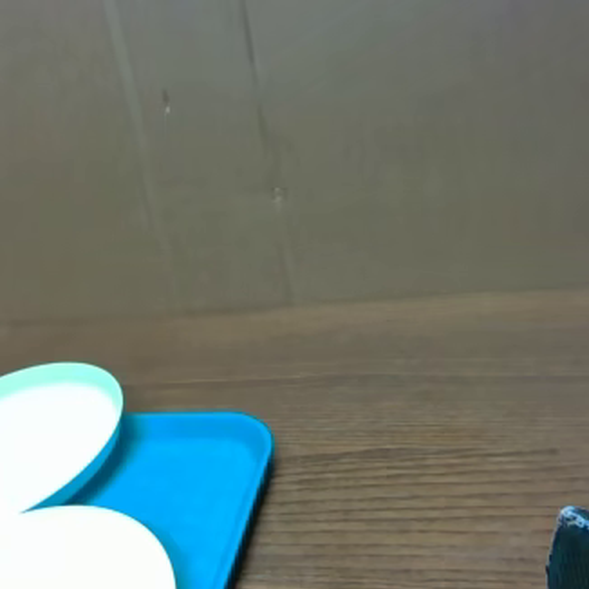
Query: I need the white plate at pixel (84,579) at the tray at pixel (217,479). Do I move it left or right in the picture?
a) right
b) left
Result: a
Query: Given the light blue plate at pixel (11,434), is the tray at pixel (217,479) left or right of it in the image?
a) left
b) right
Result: b
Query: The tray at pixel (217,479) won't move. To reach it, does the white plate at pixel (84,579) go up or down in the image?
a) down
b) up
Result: b
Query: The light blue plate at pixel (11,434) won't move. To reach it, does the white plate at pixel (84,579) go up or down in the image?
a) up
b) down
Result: a
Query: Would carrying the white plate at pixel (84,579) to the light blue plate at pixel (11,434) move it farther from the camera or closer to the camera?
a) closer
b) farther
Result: b
